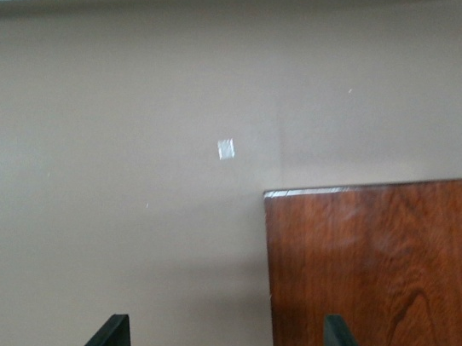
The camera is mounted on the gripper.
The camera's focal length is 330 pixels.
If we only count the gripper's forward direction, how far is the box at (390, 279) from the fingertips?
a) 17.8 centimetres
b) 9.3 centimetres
a)
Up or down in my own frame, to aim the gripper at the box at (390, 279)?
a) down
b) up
a)
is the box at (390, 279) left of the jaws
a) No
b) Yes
a)
